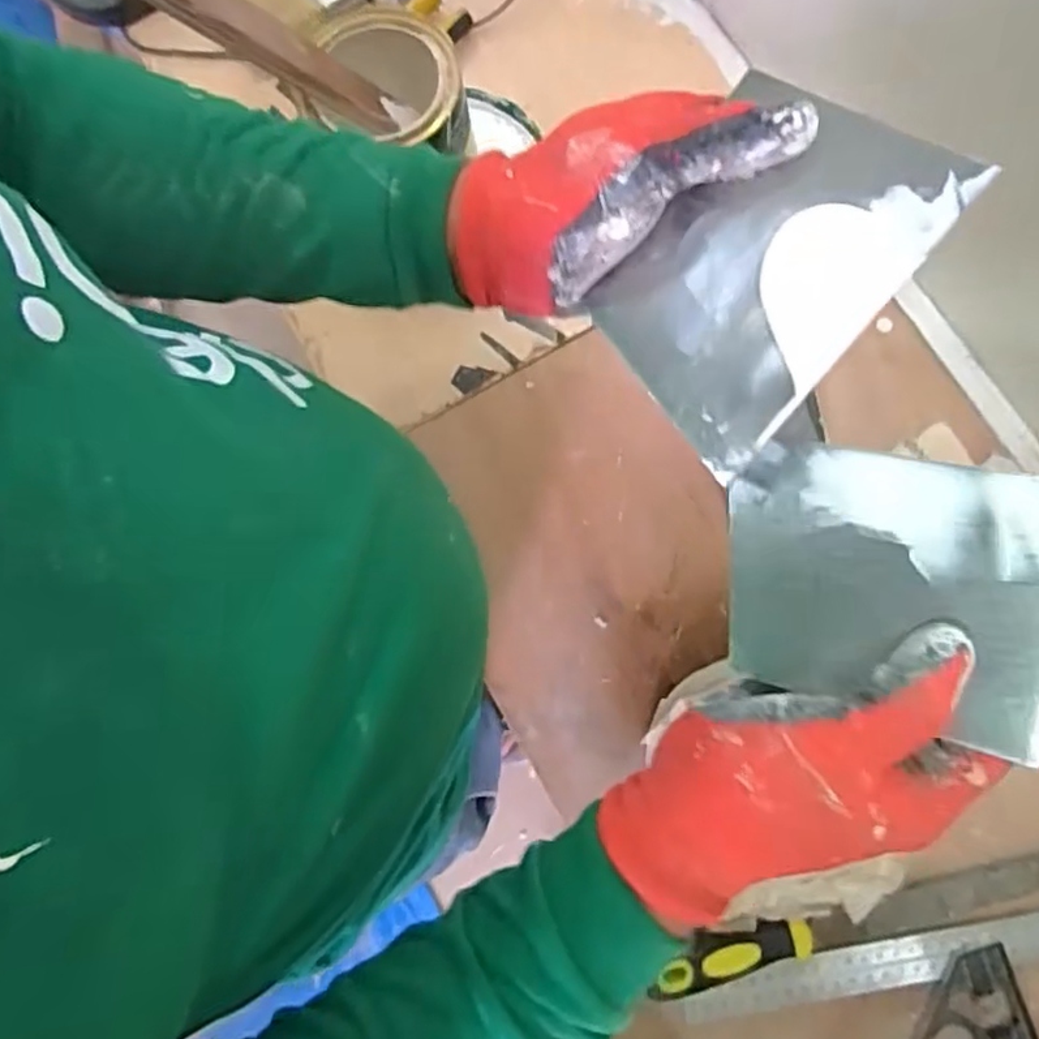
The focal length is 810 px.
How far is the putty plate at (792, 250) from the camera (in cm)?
31.5
